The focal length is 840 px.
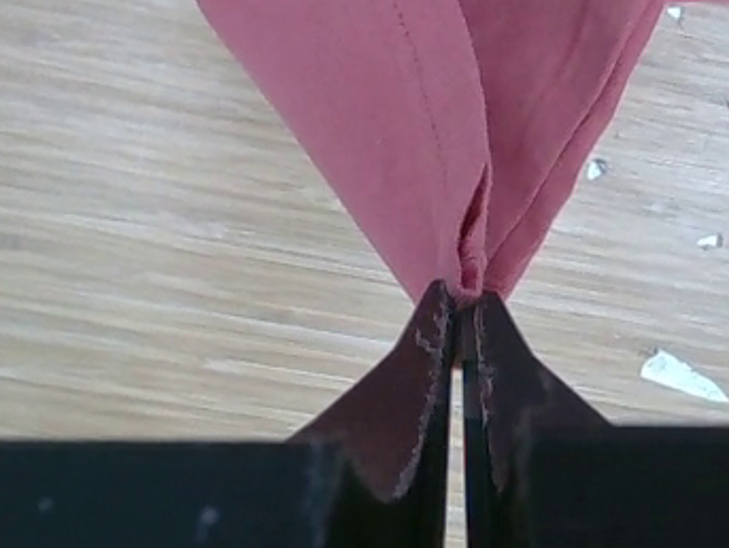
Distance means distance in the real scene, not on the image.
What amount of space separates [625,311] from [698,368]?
0.036 metres

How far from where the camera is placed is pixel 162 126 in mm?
262

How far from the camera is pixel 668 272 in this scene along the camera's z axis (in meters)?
0.269

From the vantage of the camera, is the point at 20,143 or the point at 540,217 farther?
the point at 20,143

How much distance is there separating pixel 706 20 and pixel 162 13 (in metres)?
0.160

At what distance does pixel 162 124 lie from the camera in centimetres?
26.2

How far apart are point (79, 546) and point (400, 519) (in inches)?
0.72

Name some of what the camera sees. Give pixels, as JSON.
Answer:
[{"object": "cloth", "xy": [438, 7]}]

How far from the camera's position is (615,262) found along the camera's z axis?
26.9cm

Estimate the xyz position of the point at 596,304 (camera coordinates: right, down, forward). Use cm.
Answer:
(7.8, 1.1, 27.7)

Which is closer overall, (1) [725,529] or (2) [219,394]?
(1) [725,529]

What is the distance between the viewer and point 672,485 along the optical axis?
0.106ft

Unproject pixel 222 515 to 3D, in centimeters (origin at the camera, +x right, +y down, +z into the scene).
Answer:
(-0.5, 0.9, 3.4)

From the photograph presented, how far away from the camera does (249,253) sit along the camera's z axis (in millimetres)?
279

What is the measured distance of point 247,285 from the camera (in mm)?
285

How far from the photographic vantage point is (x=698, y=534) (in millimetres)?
31

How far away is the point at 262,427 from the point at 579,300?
12.2 centimetres
